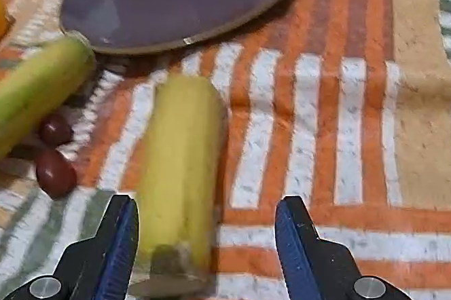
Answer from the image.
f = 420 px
Looking at this photo, what's the depth of the paler yellow cob near (187,130)?
Approx. 18.8 cm.
What's the paler yellow cob near (187,130)'s width?
Approx. 3.2 cm.
How far back from the lens is the dark purple plate?
Approx. 30.9 cm.
